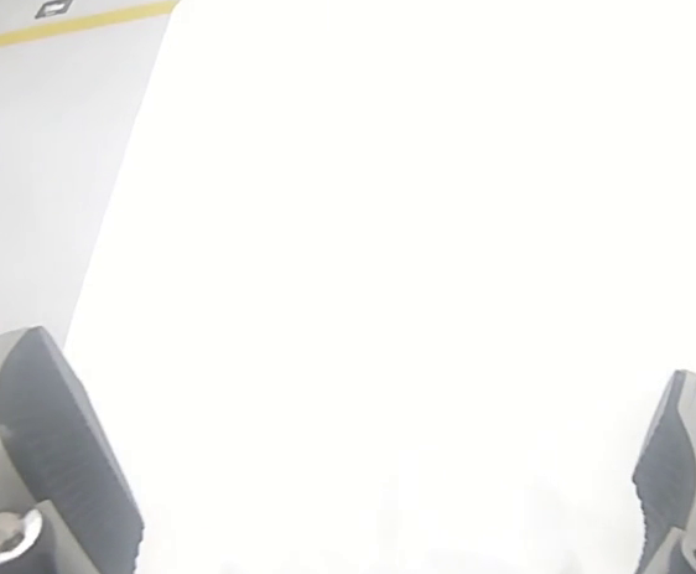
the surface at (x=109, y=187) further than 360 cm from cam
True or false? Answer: false
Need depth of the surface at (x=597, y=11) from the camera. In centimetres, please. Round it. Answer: It's roughly 41 cm from the lens.
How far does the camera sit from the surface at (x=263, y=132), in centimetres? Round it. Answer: It's 38 cm away.
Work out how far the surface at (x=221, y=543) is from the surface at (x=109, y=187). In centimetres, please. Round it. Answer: 147 cm or so.
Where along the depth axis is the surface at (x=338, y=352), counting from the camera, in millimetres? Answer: It's roughly 267 mm from the lens.
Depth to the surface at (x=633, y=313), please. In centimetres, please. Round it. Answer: 25 cm or so.
